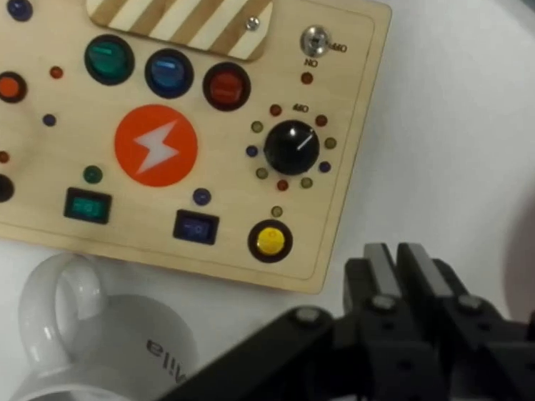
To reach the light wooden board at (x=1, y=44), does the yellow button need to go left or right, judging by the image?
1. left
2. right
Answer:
1
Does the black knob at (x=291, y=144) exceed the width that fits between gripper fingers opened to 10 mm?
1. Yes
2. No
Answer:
1
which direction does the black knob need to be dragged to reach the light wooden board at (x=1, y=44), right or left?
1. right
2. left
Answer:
2
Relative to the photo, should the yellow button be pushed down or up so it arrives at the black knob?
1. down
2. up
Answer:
2
